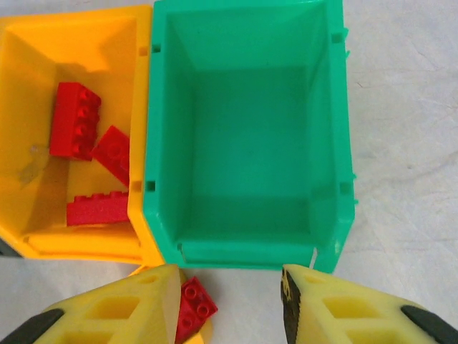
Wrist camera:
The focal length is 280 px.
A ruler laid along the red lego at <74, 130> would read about 2.5 in.
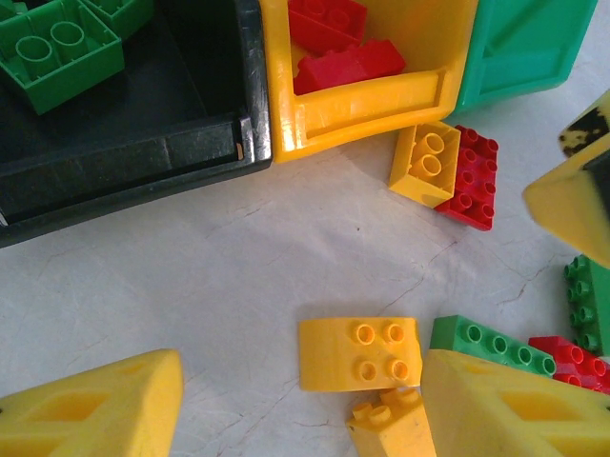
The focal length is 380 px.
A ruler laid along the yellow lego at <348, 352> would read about 2.3 in.
